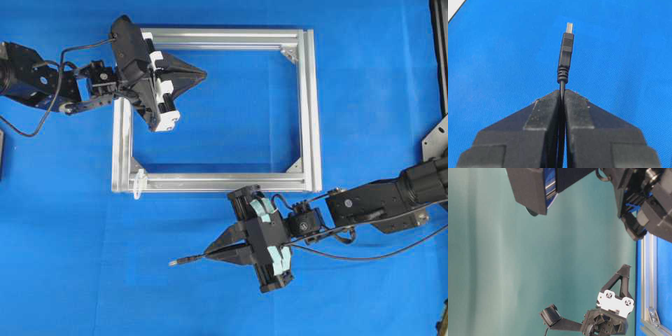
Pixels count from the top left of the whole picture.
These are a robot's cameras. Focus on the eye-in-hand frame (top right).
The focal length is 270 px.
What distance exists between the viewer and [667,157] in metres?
0.227

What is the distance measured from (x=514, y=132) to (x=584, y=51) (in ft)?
0.653

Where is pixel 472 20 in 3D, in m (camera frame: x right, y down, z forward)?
(-0.097, -0.071, 0.302)

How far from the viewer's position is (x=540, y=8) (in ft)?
1.027

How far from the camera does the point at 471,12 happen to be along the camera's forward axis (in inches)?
12.14

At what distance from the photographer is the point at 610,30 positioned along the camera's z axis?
0.297 meters

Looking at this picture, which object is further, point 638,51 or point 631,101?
point 638,51

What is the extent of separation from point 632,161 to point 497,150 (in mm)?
40

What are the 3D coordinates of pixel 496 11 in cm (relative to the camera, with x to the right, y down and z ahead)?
(-7.3, -8.2, 30.9)

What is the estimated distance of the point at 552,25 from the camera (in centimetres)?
30.0

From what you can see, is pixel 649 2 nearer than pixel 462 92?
No

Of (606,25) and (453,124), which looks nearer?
(453,124)

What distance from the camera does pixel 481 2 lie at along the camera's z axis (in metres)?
0.317

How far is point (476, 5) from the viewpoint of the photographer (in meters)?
0.314

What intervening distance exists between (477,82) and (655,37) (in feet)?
0.632

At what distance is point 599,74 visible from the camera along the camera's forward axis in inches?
10.53

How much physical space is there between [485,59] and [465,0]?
92 millimetres
